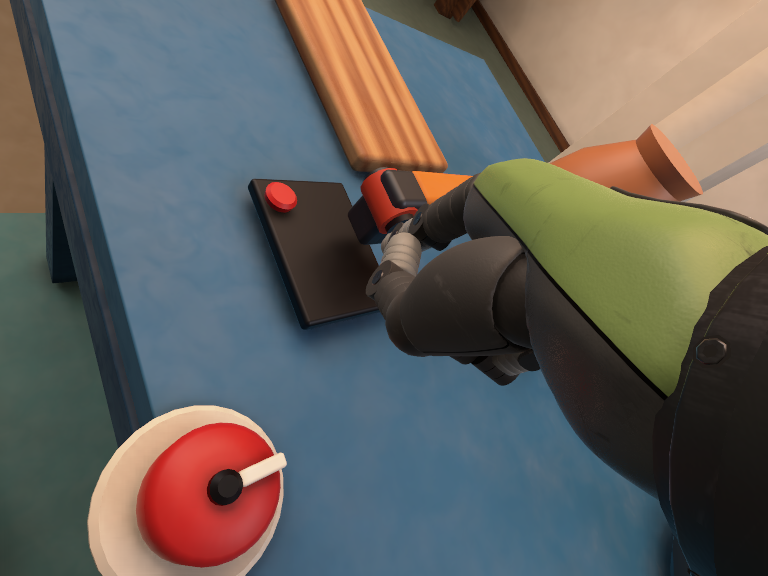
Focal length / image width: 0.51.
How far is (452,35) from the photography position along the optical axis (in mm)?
3194

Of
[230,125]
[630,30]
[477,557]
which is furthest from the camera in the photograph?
[630,30]

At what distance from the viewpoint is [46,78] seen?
357 mm

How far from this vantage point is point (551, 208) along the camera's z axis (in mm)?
87

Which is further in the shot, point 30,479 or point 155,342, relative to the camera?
point 30,479

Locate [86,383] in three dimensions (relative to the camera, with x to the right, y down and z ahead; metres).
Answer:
(-0.621, 0.199, 0.845)

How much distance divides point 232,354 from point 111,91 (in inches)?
9.47

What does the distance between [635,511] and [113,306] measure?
1.963 ft

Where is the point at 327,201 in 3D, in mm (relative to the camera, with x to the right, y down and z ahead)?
(-54, -82, 386)

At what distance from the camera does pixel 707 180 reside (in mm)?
1333

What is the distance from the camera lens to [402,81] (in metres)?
0.581

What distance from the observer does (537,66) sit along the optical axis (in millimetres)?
3545

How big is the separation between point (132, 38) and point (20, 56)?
43.27 inches

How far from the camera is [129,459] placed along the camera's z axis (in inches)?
8.70

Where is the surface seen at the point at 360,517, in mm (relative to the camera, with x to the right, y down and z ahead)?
(-17, 167, 294)

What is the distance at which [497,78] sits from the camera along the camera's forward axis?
11.054 feet

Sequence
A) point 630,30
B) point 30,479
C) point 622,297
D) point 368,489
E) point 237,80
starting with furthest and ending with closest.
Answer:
point 630,30 → point 30,479 → point 237,80 → point 368,489 → point 622,297

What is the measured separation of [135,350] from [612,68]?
152.81 inches

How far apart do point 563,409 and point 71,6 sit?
0.481 m

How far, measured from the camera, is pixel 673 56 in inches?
112.68

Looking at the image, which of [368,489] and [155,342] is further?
[368,489]

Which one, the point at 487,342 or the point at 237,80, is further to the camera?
the point at 237,80

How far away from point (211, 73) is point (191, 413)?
1.105 feet
